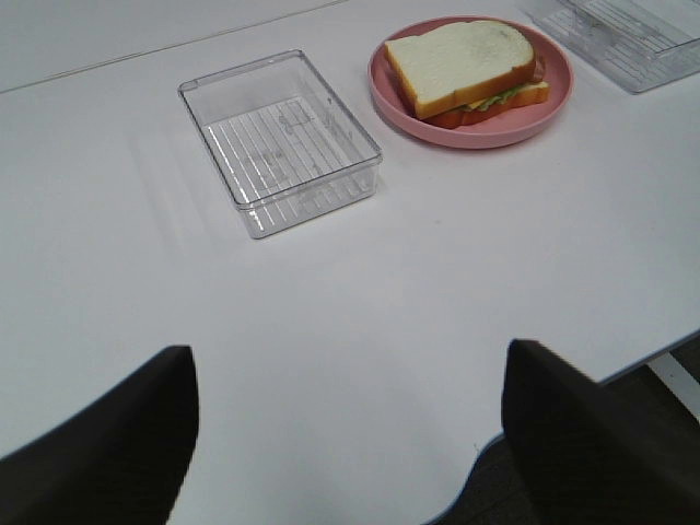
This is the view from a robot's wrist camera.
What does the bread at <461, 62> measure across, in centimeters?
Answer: 13.8 centimeters
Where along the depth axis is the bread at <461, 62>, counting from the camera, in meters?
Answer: 0.537 meters
